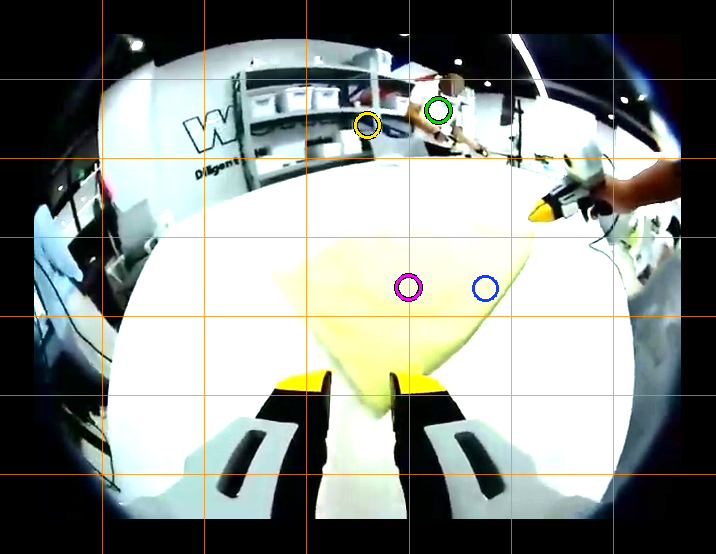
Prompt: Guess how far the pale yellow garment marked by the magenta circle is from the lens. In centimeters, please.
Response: 22.2 cm

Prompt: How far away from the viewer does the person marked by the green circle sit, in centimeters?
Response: 121.0 cm

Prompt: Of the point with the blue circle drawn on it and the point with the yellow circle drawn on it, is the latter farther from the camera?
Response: Yes

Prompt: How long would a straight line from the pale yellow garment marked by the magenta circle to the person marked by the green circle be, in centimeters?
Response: 171.2 cm

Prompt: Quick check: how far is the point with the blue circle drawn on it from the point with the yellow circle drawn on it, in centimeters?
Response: 325.7 cm

